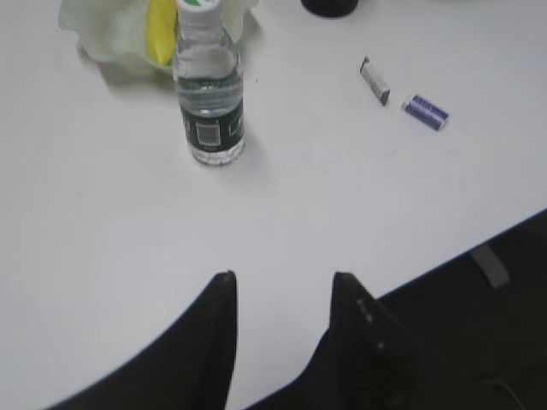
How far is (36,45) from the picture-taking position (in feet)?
1.650

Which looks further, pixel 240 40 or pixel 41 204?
pixel 240 40

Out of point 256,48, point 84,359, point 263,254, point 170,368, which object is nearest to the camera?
point 170,368

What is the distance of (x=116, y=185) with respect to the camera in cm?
41.7

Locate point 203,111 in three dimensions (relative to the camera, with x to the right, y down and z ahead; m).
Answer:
(-0.060, -0.079, 0.356)

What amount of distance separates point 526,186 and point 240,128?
0.301 m

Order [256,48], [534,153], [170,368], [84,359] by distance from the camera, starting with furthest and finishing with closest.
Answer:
[256,48]
[534,153]
[84,359]
[170,368]

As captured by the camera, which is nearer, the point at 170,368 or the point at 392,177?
the point at 170,368

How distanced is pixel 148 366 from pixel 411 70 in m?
0.515

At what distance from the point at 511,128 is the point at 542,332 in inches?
30.61

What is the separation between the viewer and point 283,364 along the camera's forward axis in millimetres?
344

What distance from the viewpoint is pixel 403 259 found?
1.290 ft

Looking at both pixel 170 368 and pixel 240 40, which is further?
pixel 240 40

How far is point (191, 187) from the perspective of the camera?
0.420 m

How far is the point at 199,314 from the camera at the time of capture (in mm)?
93

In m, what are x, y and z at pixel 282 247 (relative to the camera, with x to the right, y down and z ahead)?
(0.008, 0.039, 0.393)

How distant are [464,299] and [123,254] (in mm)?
921

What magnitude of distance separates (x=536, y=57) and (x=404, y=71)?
178mm

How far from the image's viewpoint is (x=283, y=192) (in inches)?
16.61

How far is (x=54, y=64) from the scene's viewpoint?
1.609 ft

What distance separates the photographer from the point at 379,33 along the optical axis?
0.542 m

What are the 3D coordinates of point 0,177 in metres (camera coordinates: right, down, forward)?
(-0.266, -0.027, 0.415)

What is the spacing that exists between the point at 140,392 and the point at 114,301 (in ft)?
1.056
